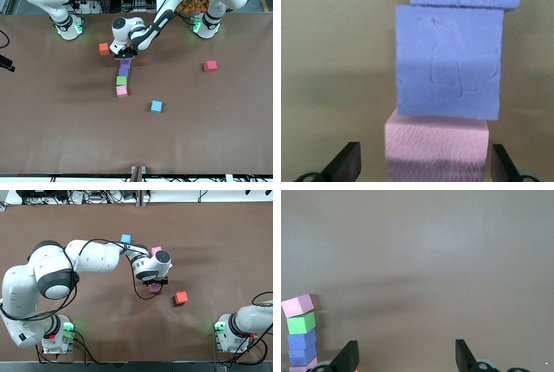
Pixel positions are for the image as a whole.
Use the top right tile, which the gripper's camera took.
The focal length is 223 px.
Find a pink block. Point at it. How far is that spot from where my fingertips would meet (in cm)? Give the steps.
Where the fingertips would meet: pixel (426, 155), depth ≈ 16.4 cm
Pink block: pixel (436, 162), depth ≈ 13.7 cm
Forward = object depth - fingertip depth = 13.7 - 16.4 = -2.7 cm
Right of the fingertips ≈ 0.8 cm
Down from the fingertips ≈ -0.6 cm
Straight-line distance = √(forward² + right² + down²) = √((-2.7)² + 0.8² + (-0.6)²) = 2.9 cm
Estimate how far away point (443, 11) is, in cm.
12.0
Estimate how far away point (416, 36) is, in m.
0.12
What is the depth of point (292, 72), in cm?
18.9
